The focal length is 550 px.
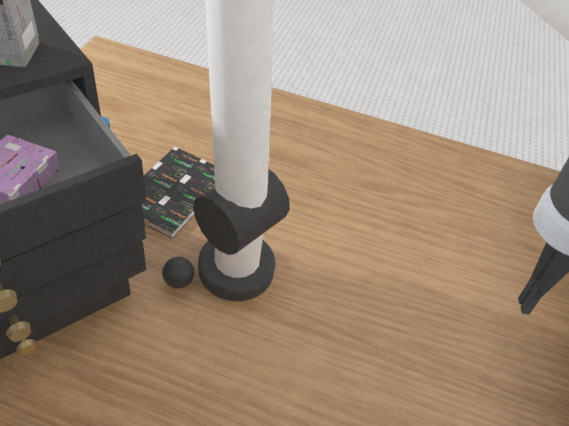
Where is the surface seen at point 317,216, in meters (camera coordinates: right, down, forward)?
(0.067, 0.008, 1.132)

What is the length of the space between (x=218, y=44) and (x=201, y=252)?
0.442 metres

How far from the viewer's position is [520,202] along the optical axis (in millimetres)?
1233

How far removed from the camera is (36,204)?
539mm

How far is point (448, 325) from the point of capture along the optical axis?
3.260 ft

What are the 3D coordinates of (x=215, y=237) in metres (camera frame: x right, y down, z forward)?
(-0.111, 0.039, 0.877)

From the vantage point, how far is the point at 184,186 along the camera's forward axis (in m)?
1.122

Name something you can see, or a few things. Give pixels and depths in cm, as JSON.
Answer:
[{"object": "box", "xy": [10, 171], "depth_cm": 60.4}, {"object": "ball", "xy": [178, 272], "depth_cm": 93.8}, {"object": "book", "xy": [175, 190], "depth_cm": 111.1}]

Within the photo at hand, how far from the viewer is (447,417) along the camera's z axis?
87.9 centimetres

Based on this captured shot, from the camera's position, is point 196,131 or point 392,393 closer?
point 392,393

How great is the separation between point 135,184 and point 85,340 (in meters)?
0.403

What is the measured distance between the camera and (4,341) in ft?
2.662

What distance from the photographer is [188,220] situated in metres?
1.083

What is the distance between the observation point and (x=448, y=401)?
35.29 inches

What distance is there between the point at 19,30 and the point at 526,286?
626 mm

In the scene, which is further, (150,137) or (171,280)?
(150,137)

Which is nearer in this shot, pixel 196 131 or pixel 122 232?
pixel 122 232

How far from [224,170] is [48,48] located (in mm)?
278
